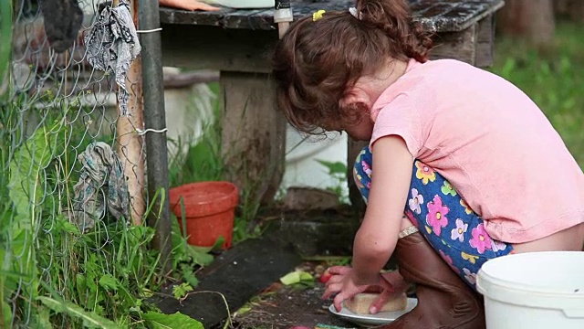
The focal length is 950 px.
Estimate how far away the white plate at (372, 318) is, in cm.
286.7
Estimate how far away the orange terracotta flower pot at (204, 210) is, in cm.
347.1
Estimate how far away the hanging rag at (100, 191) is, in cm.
268.6
